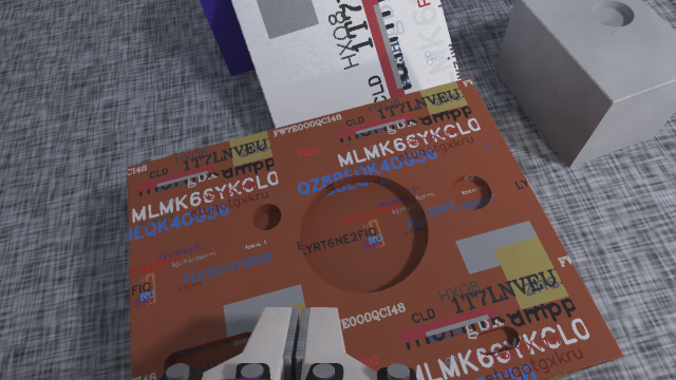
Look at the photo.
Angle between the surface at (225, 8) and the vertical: 0°
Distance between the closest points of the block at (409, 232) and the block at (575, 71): 45 millimetres
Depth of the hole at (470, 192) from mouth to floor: 4 millimetres
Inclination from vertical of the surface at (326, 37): 51°
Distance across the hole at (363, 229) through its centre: 47 millimetres
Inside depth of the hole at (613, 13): 4 millimetres
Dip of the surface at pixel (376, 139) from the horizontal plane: 0°
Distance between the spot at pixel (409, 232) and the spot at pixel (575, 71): 107 millimetres
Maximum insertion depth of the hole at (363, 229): 6 millimetres
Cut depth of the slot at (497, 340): 4 millimetres
